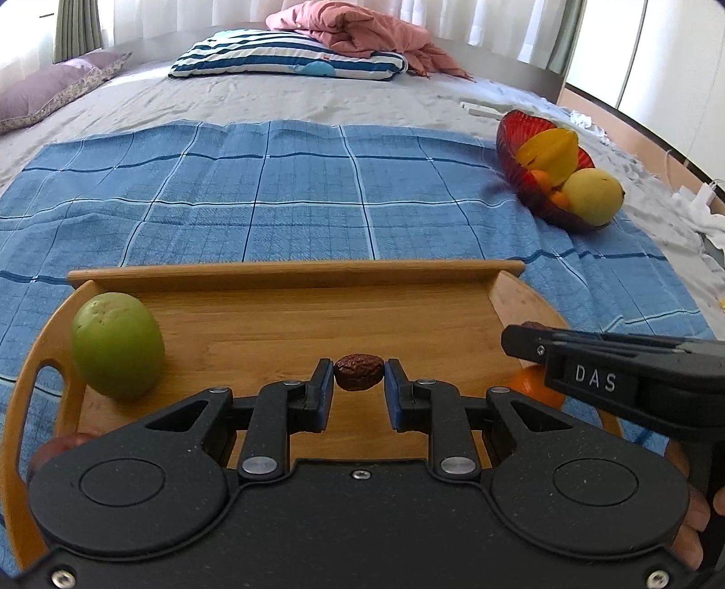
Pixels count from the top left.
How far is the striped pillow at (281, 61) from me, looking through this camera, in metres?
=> 0.765 m
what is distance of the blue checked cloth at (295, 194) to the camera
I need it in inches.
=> 13.0 in
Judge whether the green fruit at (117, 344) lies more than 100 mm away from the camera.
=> yep
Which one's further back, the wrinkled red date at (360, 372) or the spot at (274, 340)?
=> the spot at (274, 340)
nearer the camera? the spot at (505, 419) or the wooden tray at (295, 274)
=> the spot at (505, 419)
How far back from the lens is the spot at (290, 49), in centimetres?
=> 76.5 cm
